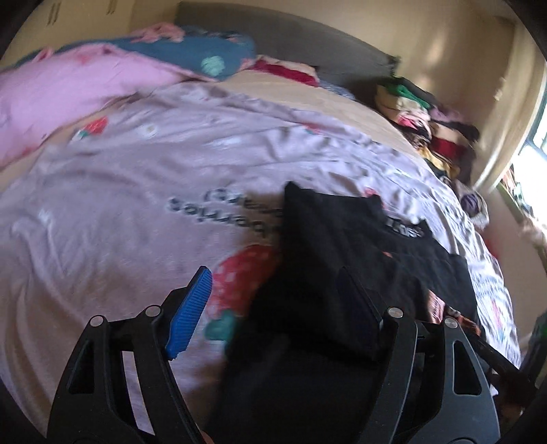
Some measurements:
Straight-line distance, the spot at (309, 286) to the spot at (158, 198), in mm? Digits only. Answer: 184
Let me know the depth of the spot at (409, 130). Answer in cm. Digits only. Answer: 124.7
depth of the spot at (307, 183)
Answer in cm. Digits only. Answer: 31.2
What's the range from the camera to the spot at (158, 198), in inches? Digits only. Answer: 8.4
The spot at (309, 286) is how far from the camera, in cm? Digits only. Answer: 16.7
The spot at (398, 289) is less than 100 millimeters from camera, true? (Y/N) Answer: N.
